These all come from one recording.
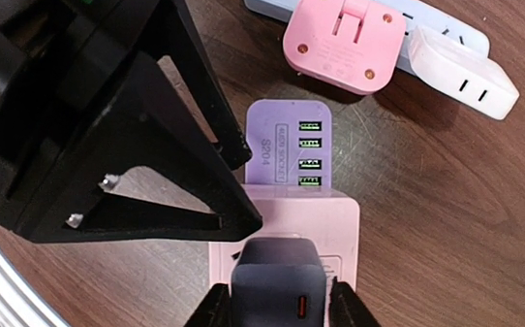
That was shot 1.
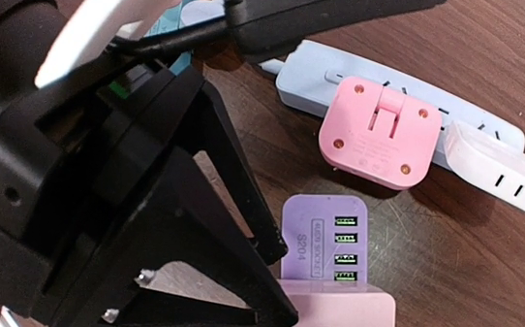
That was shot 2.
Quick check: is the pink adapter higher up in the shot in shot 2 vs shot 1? No.
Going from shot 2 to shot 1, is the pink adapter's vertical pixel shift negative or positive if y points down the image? Negative.
